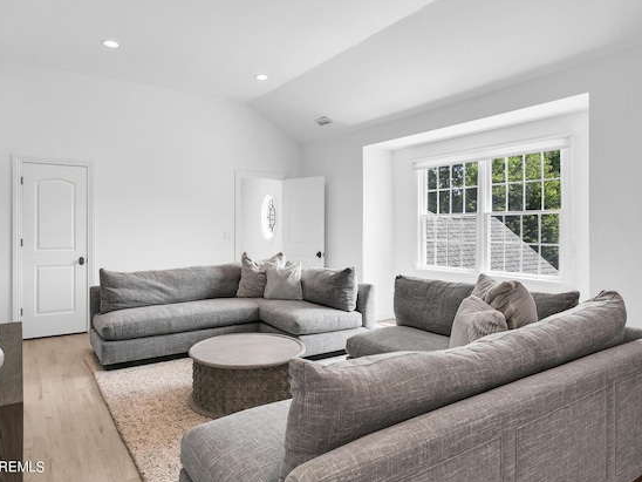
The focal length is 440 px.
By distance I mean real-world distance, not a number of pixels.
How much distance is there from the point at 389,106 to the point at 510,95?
1325mm

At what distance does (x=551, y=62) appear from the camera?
11.7 ft

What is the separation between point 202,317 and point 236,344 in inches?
36.5

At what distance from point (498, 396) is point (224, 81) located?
4.85m

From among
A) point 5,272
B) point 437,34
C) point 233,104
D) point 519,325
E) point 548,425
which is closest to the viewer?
point 548,425

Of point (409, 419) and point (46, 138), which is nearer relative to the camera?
point (409, 419)

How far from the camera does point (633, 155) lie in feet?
10.7

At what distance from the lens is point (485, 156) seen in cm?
475

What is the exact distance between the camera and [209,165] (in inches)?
230

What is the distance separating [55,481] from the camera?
2025 millimetres

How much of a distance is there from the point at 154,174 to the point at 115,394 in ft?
10.2

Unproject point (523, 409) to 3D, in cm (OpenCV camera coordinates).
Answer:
(61, 51, 136)

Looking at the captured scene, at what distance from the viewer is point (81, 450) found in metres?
2.30

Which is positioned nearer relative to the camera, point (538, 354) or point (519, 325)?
point (538, 354)

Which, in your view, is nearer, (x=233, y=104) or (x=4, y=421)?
(x=4, y=421)

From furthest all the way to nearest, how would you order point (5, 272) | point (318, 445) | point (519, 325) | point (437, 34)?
point (5, 272), point (437, 34), point (519, 325), point (318, 445)

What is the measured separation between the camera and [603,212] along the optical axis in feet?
11.3

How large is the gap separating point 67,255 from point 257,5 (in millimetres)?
3408

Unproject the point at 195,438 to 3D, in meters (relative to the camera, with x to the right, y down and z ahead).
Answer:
(-0.44, 0.69, 1.53)

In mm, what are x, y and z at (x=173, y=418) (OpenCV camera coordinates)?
(-903, 1084, 2677)

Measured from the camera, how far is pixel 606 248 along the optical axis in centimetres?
345

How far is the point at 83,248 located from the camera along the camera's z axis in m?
4.94

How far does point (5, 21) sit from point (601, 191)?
5.07m
